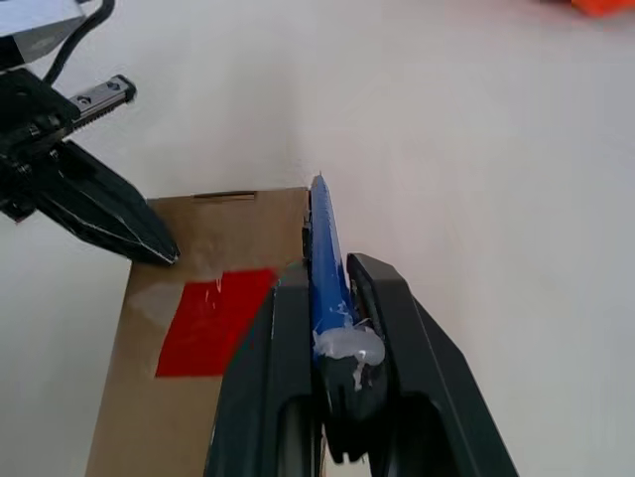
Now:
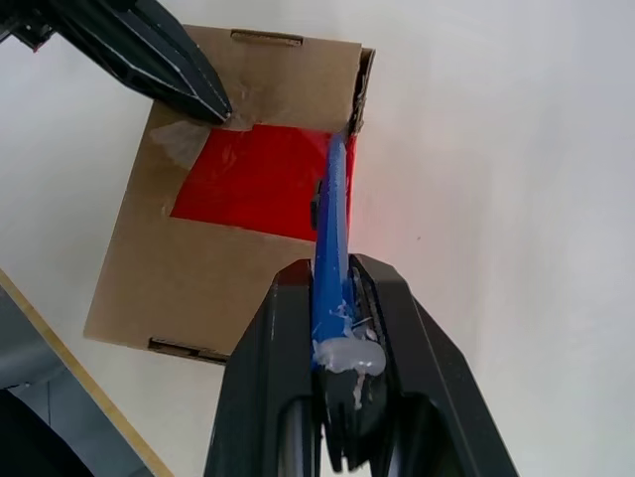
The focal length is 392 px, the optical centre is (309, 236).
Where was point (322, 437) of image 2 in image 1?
on the gripper
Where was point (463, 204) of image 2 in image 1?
hidden
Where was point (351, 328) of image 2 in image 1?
on the gripper
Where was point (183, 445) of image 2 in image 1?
out of view
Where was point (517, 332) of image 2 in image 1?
out of view
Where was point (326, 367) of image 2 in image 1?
on the gripper
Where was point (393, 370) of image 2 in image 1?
on the gripper
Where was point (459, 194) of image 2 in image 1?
hidden
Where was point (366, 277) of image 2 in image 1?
on the gripper
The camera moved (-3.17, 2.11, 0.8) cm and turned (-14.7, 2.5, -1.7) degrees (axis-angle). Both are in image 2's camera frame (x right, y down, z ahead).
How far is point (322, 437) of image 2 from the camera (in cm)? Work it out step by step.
Same point in image 1: it moves with the camera, so can't triangulate
Depth by eye ≈ 6.0 cm
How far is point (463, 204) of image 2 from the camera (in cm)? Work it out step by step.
Same point in image 1: hidden, so can't triangulate
Depth by eye ≈ 21.4 cm
